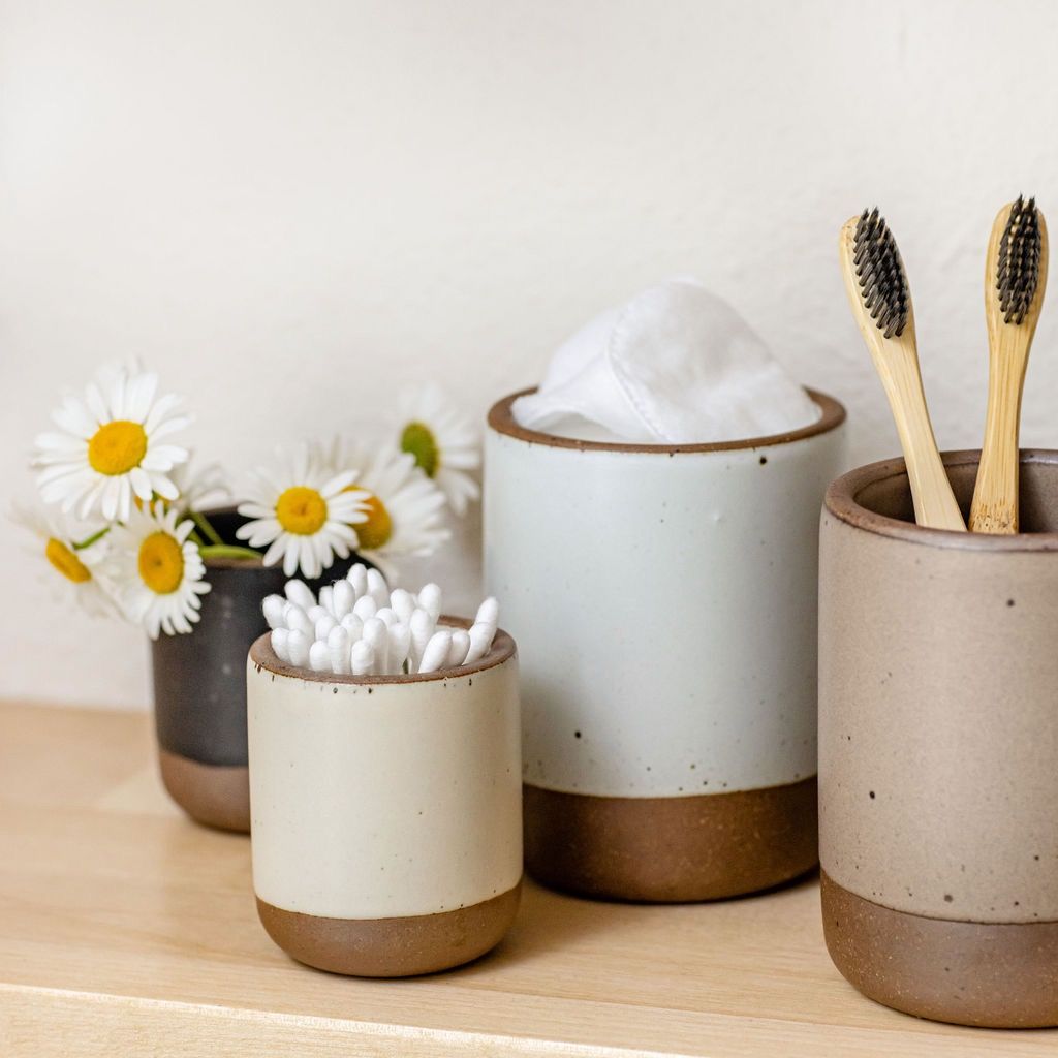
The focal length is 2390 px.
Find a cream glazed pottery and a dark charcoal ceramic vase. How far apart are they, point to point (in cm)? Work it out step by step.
Cream glazed pottery: pixel (661, 652), depth ≈ 56.2 cm
Dark charcoal ceramic vase: pixel (215, 688), depth ≈ 61.6 cm
Difference across the image ≈ 11.3 cm
Depth difference = 61.6 − 56.2 = 5.4 cm
Straight-line distance = √(difference across the image² + depth difference²) = √(11.3² + 5.4²) = 12.5 cm
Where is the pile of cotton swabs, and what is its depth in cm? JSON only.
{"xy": [372, 627], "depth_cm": 52.7}
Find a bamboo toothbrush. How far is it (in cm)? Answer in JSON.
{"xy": [1008, 353], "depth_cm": 52.3}
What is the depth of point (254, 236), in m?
0.683
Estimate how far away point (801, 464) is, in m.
0.560
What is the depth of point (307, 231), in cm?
67.9
